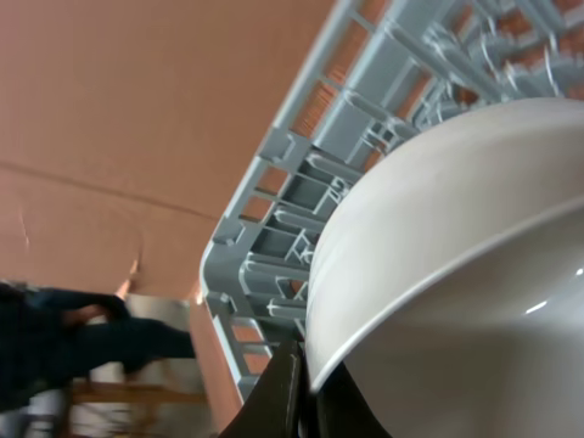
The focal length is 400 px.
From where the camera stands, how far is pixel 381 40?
318 millimetres

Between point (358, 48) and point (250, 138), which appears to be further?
point (250, 138)

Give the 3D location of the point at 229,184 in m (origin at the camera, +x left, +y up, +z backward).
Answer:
(0.078, 0.044, -0.503)

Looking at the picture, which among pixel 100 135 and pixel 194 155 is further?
pixel 194 155

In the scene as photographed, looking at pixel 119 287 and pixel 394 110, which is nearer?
pixel 394 110

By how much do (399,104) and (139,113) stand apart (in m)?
0.264

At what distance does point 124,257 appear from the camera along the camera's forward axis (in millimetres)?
501

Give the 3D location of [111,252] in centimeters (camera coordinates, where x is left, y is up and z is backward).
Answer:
(22.0, -4.1, -48.9)

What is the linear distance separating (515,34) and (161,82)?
322mm

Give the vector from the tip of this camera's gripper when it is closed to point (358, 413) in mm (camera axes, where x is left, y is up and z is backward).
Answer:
(-7, 4, 34)

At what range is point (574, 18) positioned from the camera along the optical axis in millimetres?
243

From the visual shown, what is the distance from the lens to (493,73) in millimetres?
267

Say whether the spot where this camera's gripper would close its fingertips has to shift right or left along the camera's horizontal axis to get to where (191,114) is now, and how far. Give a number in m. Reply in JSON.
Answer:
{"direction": "left", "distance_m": 0.112}

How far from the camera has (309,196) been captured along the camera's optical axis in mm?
390

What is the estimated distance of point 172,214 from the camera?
1.623ft

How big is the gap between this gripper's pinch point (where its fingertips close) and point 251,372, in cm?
22.9

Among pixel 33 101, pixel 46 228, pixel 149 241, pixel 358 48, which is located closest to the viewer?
pixel 358 48

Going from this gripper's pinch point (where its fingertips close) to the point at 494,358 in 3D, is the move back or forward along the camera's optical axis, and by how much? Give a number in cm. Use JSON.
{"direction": "forward", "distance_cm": 4.1}

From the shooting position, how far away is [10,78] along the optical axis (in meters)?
0.362

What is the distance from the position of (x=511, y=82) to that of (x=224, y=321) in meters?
0.287

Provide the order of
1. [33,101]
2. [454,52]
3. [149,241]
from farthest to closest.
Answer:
[149,241] → [33,101] → [454,52]

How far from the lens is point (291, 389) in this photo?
0.227 feet

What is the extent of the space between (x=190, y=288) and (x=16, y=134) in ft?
0.936

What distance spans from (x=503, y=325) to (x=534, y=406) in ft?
0.090

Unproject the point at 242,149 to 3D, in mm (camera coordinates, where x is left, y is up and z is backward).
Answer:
(59, 85, -482)

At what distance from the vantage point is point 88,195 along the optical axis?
17.38 inches

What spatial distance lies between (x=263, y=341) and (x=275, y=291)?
7.1cm
